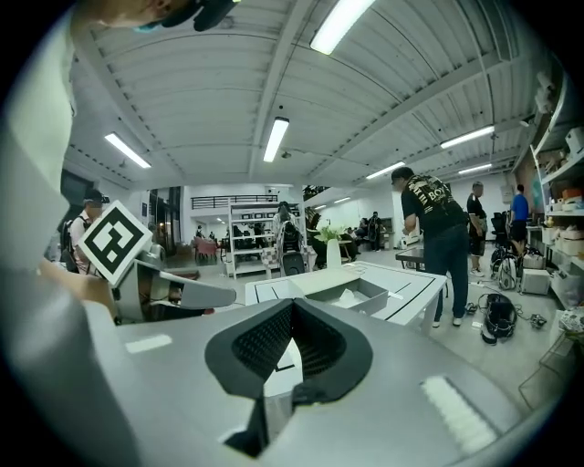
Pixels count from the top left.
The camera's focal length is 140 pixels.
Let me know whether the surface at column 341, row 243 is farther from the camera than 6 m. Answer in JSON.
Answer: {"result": false}
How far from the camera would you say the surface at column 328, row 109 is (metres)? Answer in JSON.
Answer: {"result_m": 1.595}
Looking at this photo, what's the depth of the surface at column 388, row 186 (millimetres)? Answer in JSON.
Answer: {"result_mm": 3789}
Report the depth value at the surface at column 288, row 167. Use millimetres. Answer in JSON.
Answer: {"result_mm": 3505}
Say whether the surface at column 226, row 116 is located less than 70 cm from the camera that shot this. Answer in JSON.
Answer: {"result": false}
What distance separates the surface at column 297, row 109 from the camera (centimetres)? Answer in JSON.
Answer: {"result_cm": 159.1}
